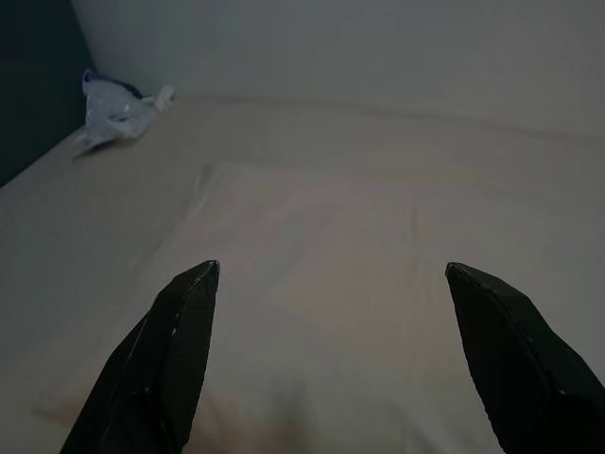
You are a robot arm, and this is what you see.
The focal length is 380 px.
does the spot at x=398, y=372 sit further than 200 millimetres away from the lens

Yes

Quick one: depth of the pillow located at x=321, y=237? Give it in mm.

433 millimetres

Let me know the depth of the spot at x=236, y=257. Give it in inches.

16.1 inches

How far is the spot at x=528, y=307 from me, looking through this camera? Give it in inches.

3.2 inches

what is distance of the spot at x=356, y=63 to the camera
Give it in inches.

34.0 inches

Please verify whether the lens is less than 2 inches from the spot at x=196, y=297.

No

